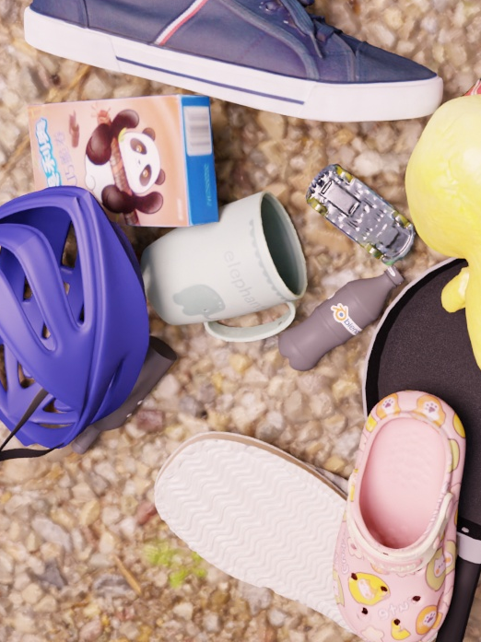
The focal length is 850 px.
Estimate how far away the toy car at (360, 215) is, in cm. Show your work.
Edge pixels: (315, 176), (409, 251)
Physical size ≈ 9.1 cm
Apparent size = √((409 - 315)² + (251 - 176)²) = 120 px
Distance = focal length · physical size / apparent size = 850 · 9.1 / 120 = 64.5 cm
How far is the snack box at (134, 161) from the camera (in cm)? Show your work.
Edge pixels: (31, 158), (214, 158)
Physical size ≈ 13.0 cm
Apparent size = 214 - 31 = 183 px
Distance = focal length · physical size / apparent size = 850 · 13.0 / 183 = 60.4 cm
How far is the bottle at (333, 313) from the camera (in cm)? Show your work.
Edge pixels: (286, 359), (400, 273)
Physical size ≈ 11.0 cm
Apparent size = √((400 - 286)² + (359 - 273)²) = 143 px
Distance = focal length · physical size / apparent size = 850 · 11.0 / 143 = 65.4 cm
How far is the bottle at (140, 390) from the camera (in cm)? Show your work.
Edge pixels: (165, 342), (81, 453)
Physical size ≈ 11.1 cm
Apparent size = √((165 - 81)² + (453 - 342)²) = 139 px
Distance = focal length · physical size / apparent size = 850 · 11.1 / 139 = 67.9 cm
